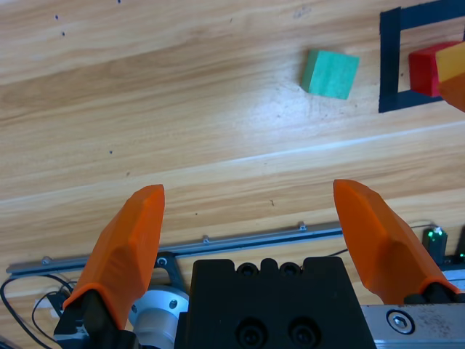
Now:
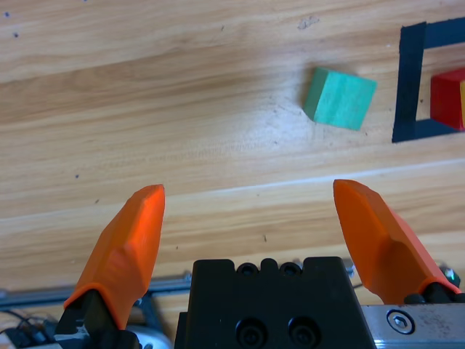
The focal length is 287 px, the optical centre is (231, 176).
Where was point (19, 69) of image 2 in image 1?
[65, 62]
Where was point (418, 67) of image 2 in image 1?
[396, 46]
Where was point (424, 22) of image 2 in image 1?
[399, 7]
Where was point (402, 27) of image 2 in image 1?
[381, 13]
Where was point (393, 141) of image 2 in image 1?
[380, 111]
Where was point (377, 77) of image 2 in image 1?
[362, 55]
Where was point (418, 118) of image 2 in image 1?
[399, 90]
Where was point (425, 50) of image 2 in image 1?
[401, 31]
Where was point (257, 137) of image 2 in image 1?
[263, 111]
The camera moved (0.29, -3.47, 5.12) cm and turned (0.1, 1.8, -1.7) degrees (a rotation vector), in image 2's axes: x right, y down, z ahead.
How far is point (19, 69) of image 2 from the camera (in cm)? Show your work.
In image 1: (65, 62)
Lens distortion: small
Without the rotation = (65, 62) rotated by (-0.1, -1.8, 1.7) degrees = (56, 55)
Shift in x = 56 - 19 = 37 px
Pixels from centre = 56 - 231 = -175 px
Depth = (focal length * move right - pixels from centre * move ahead) / shift = (287 * 0.29 - (-175) * 5.12) / 37 = (83.23 - (-896)) / 37 = 979.23 / 37 = 26.5 cm
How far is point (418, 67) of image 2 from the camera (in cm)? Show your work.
In image 1: (396, 46)
Lens distortion: small
Without the rotation = (396, 46) rotated by (-0.1, -1.8, 1.7) degrees = (388, 54)
Shift in x = 388 - 418 = -30 px
Pixels from centre = 388 - 231 = 157 px
Depth = (focal length * move right - pixels from centre * move ahead) / shift = (287 * 0.29 - 157 * 5.12) / (-30) = (83.23 - 803.84) / (-30) = -720.61 / (-30) = 24.0 cm
